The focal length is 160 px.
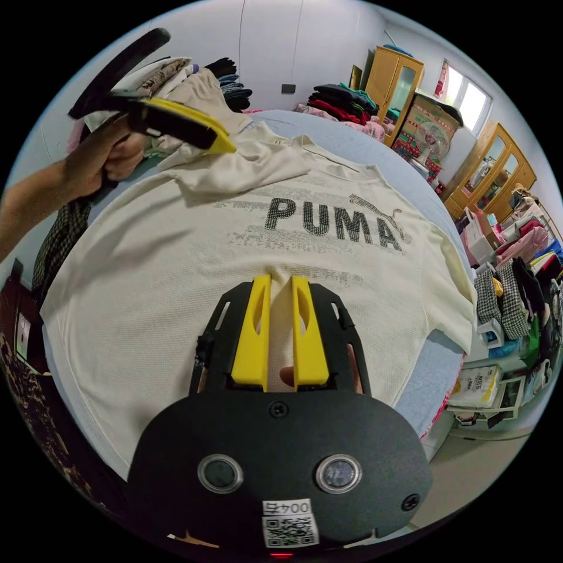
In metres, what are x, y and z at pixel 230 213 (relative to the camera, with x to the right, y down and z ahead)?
(-0.076, -0.110, 0.227)

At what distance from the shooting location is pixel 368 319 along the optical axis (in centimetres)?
17.6

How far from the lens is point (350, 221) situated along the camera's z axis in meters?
0.236

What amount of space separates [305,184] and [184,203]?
219 millimetres

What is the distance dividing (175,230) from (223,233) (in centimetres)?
8.2

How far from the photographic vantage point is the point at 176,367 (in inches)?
5.70

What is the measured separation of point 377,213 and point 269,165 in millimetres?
235

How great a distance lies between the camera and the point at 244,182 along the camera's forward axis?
254 mm

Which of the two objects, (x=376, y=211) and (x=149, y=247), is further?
(x=376, y=211)

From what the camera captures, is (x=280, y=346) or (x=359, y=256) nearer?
(x=280, y=346)

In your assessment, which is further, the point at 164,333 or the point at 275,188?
the point at 275,188

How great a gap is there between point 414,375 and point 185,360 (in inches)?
10.91

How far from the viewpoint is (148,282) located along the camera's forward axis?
0.178 meters

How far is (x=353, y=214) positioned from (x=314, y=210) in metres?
0.070

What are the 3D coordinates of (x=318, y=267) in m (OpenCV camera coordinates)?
(0.047, -0.024, 0.199)

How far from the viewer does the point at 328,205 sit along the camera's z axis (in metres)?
0.247

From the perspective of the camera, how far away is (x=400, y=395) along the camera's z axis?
5.58 inches

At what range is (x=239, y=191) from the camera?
248mm

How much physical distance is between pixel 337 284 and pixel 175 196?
0.318 metres

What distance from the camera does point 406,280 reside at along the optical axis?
0.201m

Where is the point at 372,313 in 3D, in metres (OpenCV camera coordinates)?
(0.111, 0.032, 0.179)
